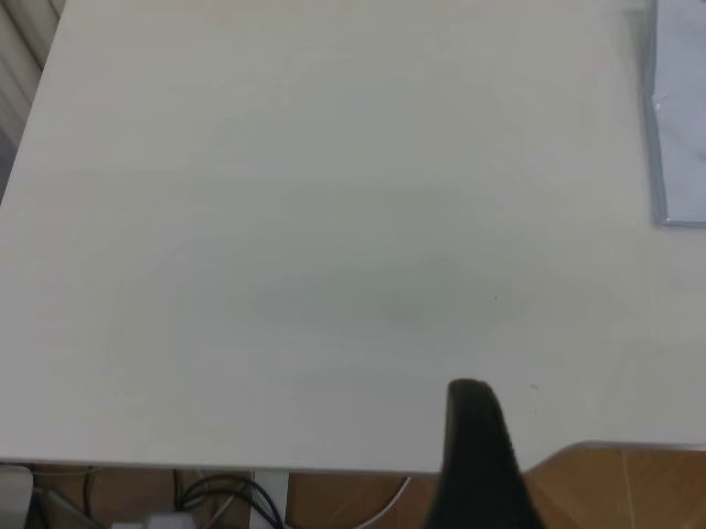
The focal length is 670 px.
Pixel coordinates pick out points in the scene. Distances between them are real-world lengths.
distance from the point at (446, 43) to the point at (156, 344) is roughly 339 mm
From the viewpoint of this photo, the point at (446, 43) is 570 mm away.
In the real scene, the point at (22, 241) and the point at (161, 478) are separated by 700 mm, point to point.
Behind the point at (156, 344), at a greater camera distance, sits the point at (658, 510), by 608 mm.
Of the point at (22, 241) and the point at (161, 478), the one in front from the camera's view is the point at (22, 241).
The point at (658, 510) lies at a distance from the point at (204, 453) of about 891 mm.
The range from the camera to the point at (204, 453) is 429 mm.
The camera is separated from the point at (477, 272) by 481 mm.
